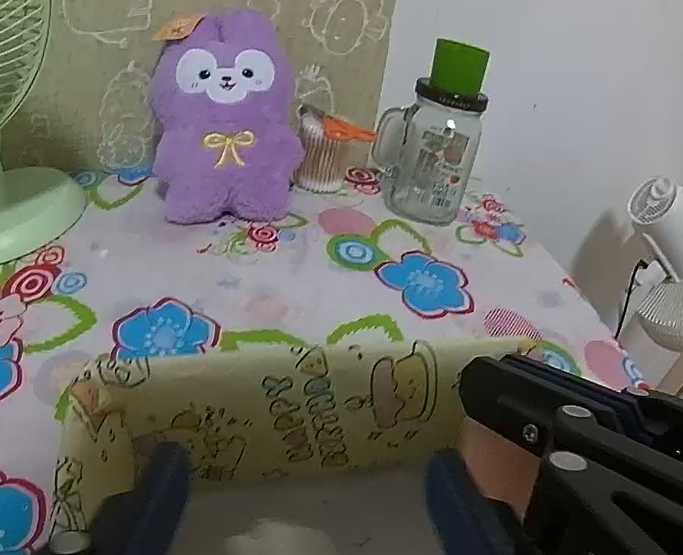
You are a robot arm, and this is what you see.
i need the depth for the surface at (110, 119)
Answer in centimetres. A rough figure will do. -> 46 centimetres.
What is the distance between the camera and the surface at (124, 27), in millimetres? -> 409 millimetres.
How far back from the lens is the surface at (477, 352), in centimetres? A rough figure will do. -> 20 centimetres.
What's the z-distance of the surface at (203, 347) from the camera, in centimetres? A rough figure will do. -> 30 centimetres.
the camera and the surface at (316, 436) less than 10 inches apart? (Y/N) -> Y.
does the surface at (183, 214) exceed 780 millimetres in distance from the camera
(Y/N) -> N.
